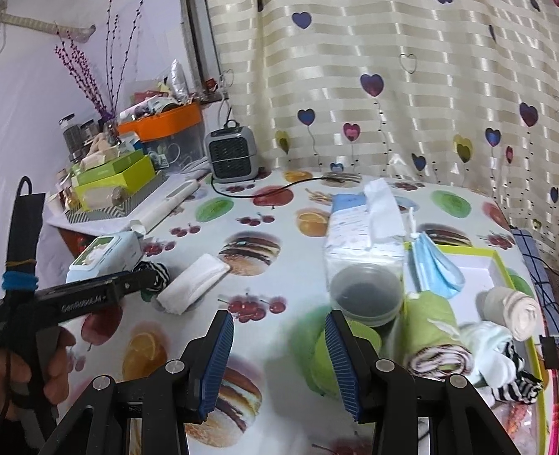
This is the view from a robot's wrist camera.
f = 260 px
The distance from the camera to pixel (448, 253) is 28.2cm.
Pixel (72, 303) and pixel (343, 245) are 25.2cm apart.
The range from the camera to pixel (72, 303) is 12.9cm.
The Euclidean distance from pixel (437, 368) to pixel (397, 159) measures 61.0cm.
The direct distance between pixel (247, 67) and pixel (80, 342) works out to 68.3cm.
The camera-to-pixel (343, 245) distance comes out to 26.1cm.
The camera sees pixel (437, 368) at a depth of 13.9cm.
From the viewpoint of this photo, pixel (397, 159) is 63.4cm away.
